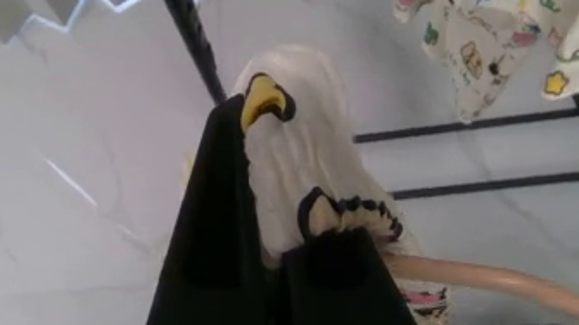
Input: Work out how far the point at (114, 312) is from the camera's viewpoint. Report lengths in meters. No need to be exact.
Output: About 1.18 m from the camera.
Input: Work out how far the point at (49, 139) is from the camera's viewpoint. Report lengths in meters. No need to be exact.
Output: About 1.36 m from the camera.
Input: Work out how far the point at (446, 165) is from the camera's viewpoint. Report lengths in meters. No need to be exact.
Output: About 1.25 m from the camera.
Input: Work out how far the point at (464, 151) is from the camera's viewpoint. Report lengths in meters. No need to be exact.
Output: About 1.26 m from the camera.
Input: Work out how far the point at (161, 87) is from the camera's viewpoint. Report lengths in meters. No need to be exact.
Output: About 1.39 m from the camera.
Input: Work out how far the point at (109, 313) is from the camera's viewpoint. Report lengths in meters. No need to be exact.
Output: About 1.17 m from the camera.
